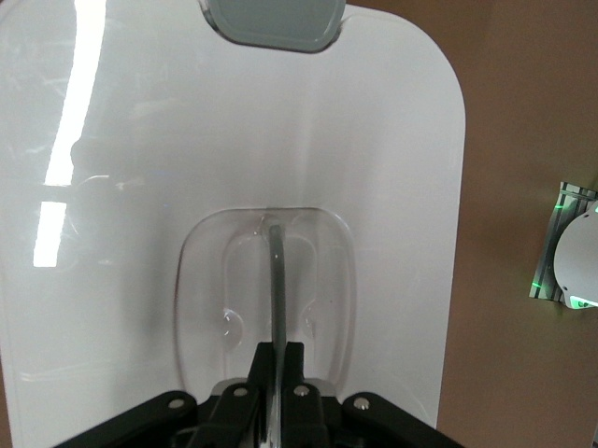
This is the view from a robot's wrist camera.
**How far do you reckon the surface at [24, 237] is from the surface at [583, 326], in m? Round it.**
0.80 m

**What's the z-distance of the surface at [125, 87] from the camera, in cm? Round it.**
17 cm

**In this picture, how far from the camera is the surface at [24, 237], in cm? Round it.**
16 cm

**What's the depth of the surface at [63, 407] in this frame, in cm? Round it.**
17 cm

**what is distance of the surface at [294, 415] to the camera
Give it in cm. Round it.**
10 cm

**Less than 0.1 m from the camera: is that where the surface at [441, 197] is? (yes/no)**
no

